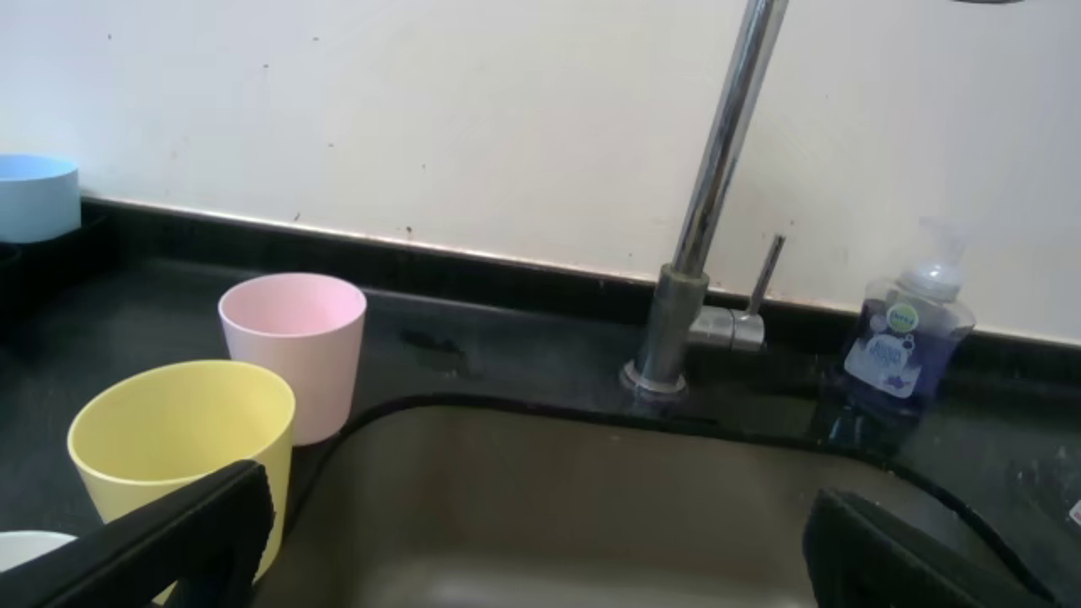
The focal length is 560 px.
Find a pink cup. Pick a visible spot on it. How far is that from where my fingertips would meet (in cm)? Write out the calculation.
Where the fingertips would meet: pixel (540, 505), depth ≈ 9.7 cm
Pink cup: pixel (298, 345), depth ≈ 28.1 cm
Ahead = object depth − fingertip depth = 28.1 − 9.7 = 18.4 cm
Right of the fingertips ≈ -12.3 cm
Down from the fingertips ≈ -1.6 cm
Straight-line distance = √(ahead² + right² + down²) = √(18.4² + (-12.3)² + (-1.6)²) = 22.2 cm
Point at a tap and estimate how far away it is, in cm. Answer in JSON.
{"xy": [701, 220], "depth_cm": 38.1}
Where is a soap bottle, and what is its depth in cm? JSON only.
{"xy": [906, 338], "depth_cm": 43.4}
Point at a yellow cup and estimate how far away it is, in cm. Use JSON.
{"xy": [183, 448], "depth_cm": 24.7}
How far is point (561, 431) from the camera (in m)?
0.371
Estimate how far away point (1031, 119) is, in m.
0.448
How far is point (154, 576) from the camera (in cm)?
6.8
